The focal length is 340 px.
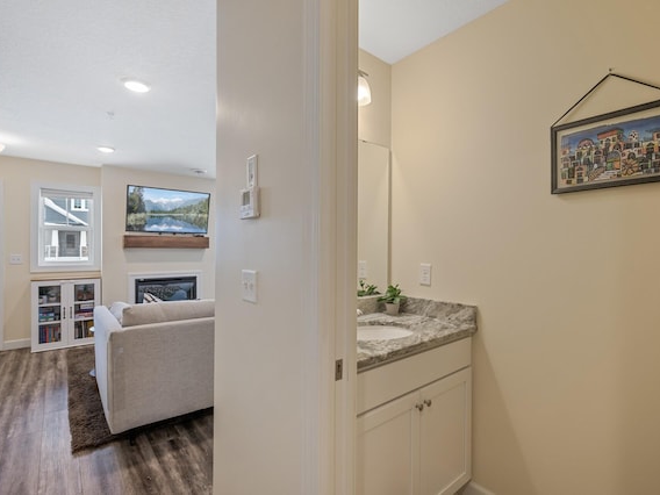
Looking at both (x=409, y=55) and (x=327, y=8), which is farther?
(x=409, y=55)

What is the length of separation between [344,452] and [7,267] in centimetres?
543

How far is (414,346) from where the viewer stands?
1406mm

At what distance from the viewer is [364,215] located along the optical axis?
2.19 metres

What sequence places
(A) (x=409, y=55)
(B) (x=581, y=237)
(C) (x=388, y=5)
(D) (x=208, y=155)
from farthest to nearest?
(D) (x=208, y=155), (A) (x=409, y=55), (C) (x=388, y=5), (B) (x=581, y=237)

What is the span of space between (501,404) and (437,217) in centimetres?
102

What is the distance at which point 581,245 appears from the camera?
1425mm

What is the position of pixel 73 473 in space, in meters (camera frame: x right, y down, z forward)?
(-1.48, 1.31, 2.01)

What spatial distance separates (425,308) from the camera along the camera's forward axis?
6.54 feet

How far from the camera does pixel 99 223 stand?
16.6 feet

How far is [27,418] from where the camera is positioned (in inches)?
104

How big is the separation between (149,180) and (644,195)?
566cm

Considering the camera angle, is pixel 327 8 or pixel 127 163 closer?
pixel 327 8

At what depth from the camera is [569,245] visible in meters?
1.46

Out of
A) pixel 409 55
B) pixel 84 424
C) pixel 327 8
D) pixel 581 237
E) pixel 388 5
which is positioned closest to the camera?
pixel 327 8

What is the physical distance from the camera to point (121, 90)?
261 centimetres

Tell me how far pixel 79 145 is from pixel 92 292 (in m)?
2.03

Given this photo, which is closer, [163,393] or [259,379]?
[259,379]

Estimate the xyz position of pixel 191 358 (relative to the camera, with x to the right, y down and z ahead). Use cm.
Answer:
(-104, 83, 258)

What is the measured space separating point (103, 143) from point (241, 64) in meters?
3.39

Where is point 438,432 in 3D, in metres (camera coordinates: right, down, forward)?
(0.50, 0.85, 1.55)

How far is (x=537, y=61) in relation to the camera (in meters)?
1.57

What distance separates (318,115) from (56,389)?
12.4 feet
